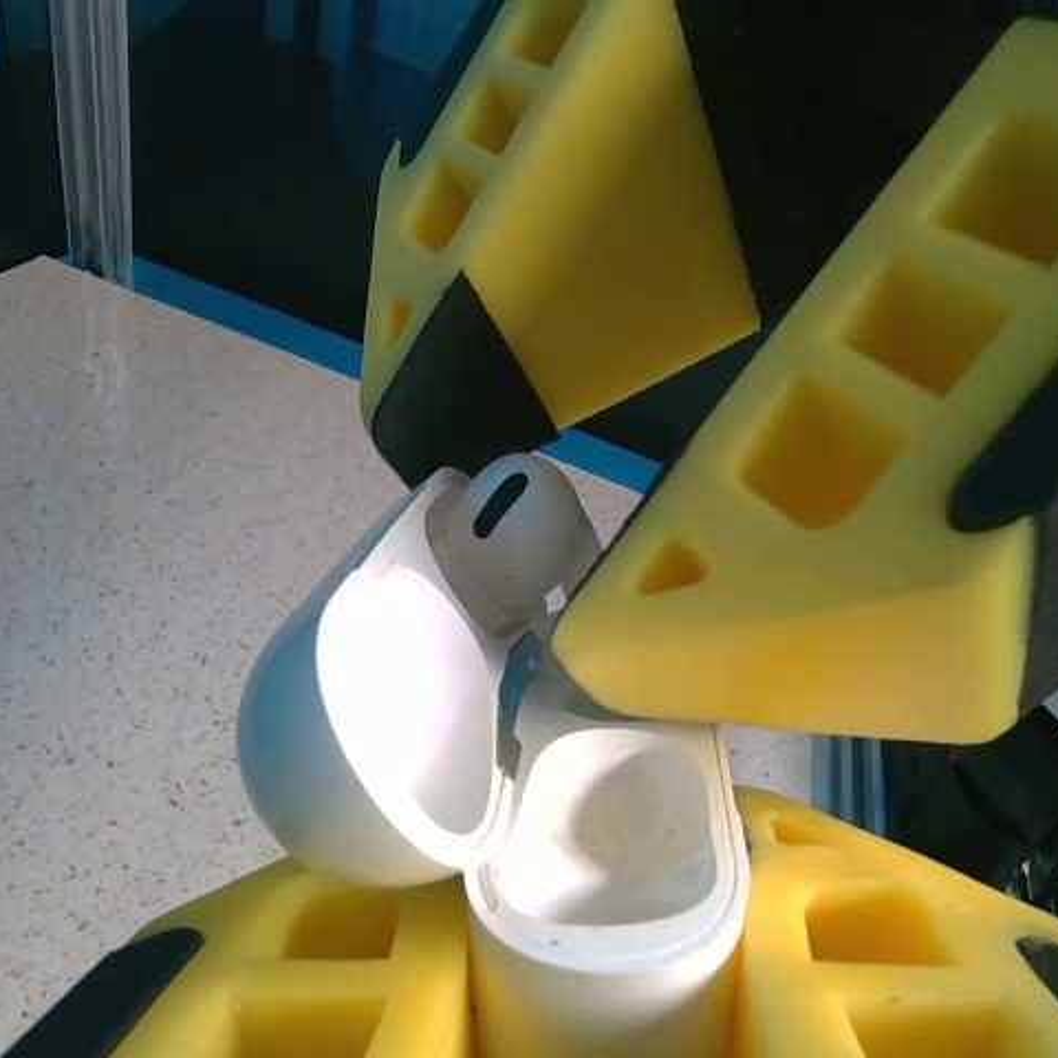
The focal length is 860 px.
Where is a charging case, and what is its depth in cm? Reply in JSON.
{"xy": [585, 821], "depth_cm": 7.3}
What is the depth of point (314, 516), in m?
0.58
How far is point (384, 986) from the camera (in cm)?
6.2
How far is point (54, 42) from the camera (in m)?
0.65
